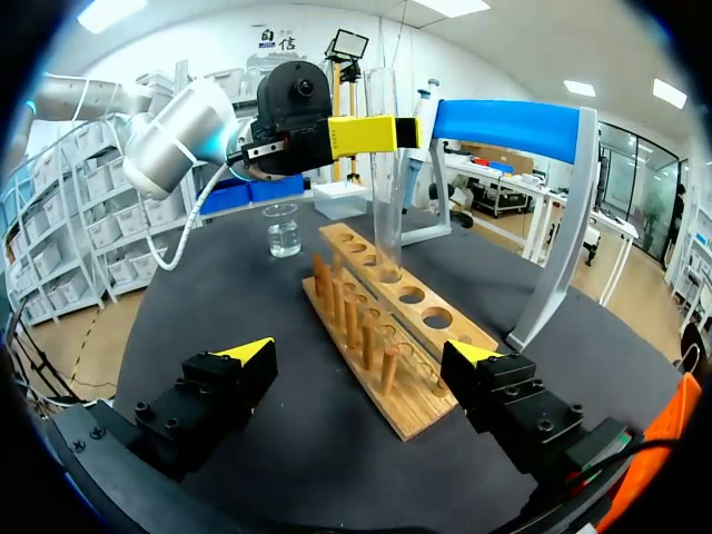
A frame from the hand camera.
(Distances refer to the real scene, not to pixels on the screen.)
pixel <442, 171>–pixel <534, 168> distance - 209 inches
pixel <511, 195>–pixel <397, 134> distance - 139 inches
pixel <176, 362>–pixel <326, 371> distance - 7 inches
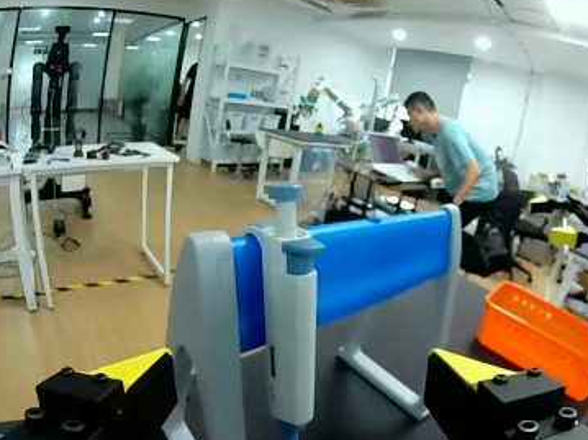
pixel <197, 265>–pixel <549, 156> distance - 212 inches
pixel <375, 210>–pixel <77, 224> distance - 97 inches
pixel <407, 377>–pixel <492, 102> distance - 215 inches
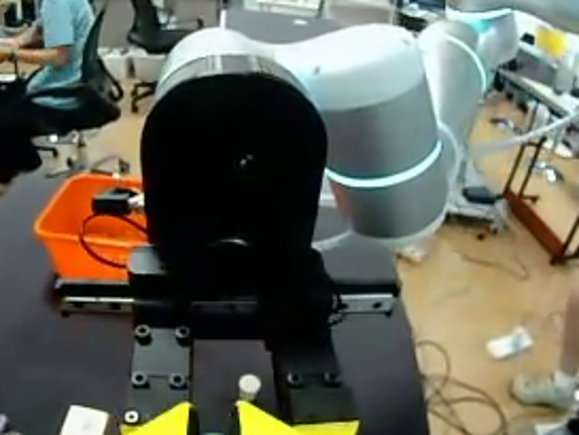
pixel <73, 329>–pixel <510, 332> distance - 69 inches
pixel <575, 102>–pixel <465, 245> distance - 47 inches
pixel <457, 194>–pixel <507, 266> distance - 20 inches
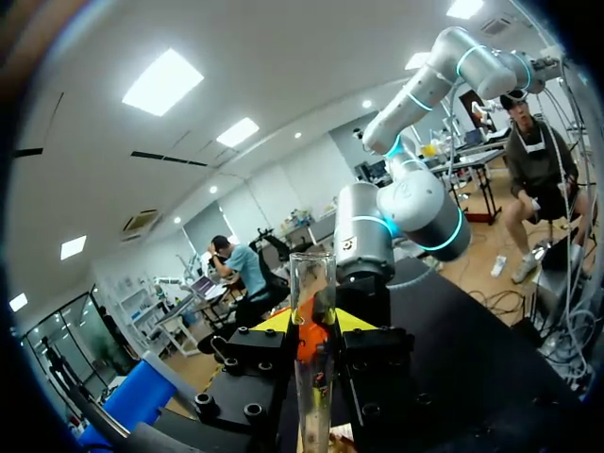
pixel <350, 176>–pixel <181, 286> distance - 181 inches
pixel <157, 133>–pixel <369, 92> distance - 152 inches
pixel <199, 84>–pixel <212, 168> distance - 91 inches
